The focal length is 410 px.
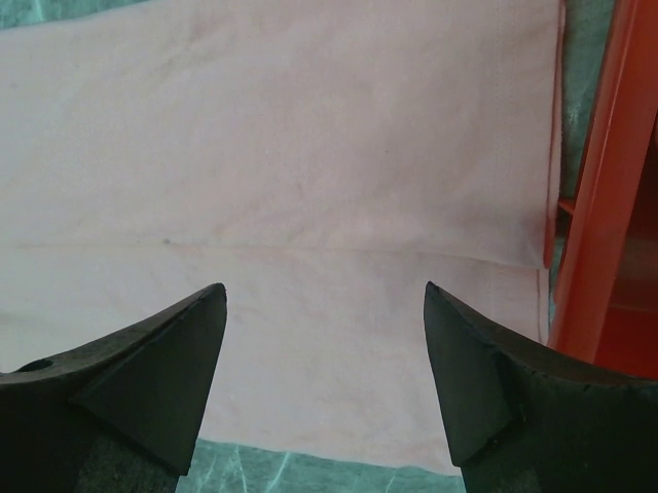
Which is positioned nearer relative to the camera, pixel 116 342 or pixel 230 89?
pixel 116 342

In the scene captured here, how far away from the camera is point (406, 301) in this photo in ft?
0.797

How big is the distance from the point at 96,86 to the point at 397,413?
28.9 cm

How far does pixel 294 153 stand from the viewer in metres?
0.235

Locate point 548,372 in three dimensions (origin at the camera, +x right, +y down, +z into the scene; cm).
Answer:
(3.7, 2.2, 7.0)

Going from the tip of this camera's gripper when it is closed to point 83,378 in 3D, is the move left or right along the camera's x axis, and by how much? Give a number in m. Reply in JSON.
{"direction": "left", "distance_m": 0.038}

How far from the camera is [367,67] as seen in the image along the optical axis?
0.213 meters

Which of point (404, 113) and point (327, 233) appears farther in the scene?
point (327, 233)

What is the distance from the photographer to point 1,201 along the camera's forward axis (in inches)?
11.98

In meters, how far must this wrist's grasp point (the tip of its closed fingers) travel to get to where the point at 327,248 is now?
0.098

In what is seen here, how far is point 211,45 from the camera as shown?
231 millimetres

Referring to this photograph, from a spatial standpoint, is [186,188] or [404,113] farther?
[186,188]

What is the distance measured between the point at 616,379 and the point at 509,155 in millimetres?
164

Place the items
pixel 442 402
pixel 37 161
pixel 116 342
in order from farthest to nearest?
pixel 37 161 > pixel 442 402 > pixel 116 342

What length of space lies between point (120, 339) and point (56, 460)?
0.105 feet

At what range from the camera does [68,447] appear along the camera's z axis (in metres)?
0.064

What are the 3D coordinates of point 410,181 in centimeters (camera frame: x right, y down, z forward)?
(4.1, -3.5, 22.3)

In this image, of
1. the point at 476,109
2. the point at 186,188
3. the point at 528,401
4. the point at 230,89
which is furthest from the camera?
the point at 186,188

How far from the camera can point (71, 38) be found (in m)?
0.253

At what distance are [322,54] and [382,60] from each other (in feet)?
0.109

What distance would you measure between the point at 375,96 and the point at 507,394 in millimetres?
178

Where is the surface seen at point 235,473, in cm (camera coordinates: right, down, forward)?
(-8.1, 18.3, 31.9)

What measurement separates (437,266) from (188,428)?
16.0cm

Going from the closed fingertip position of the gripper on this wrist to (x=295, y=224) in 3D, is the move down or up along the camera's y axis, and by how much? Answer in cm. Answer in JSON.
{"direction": "up", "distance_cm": 3.1}

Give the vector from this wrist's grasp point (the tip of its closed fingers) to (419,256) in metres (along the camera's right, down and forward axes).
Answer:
(0.053, -0.012, 0.084)

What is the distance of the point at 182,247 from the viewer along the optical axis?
27.3 centimetres

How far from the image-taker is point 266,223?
0.251 m
